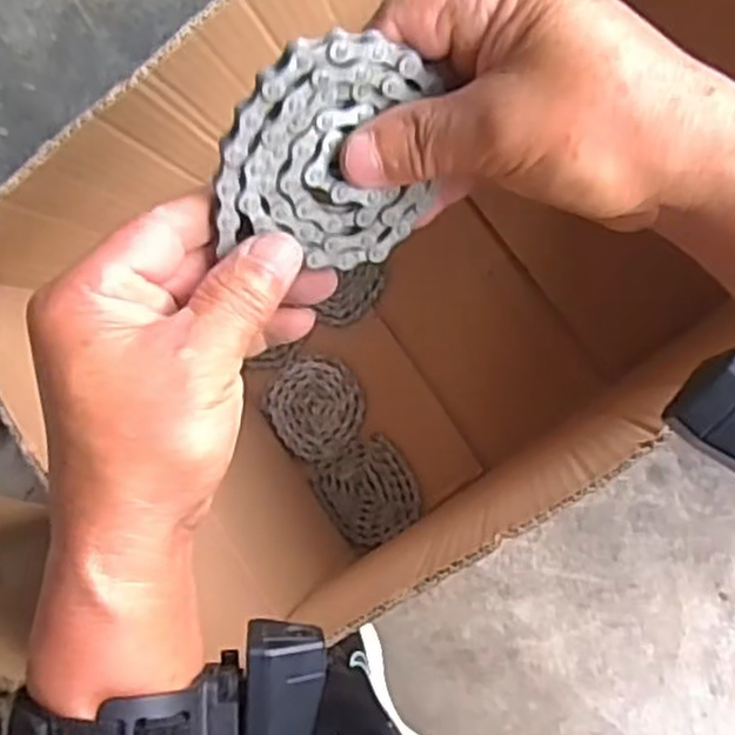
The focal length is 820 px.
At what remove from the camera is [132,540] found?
260 millimetres

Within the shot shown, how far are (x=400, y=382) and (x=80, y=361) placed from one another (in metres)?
0.538

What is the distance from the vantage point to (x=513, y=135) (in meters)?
0.249

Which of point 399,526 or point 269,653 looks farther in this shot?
point 399,526

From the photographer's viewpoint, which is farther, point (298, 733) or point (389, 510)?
point (389, 510)

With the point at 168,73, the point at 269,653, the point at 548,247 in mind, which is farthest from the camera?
the point at 548,247

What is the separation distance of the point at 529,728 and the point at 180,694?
585mm

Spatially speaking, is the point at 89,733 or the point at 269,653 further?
the point at 269,653

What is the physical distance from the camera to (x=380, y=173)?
0.277 m

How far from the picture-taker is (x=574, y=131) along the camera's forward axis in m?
0.243

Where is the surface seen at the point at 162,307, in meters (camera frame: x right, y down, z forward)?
(-0.071, -0.021, 0.284)

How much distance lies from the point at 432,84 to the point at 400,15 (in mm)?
25

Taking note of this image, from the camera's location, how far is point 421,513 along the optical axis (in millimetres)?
765

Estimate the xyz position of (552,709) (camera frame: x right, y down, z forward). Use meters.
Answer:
(0.172, 0.319, 0.767)

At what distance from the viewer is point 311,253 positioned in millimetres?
306

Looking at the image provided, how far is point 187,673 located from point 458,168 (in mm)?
192

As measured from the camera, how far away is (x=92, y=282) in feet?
0.870

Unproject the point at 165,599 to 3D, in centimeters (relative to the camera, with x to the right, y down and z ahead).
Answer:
(-6.7, 7.6, 27.1)

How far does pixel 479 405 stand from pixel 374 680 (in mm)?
271

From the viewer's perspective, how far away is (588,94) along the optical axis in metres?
0.241

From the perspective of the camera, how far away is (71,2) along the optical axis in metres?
0.840

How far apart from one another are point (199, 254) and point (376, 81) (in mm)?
88

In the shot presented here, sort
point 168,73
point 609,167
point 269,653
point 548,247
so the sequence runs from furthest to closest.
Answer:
point 548,247 → point 168,73 → point 269,653 → point 609,167
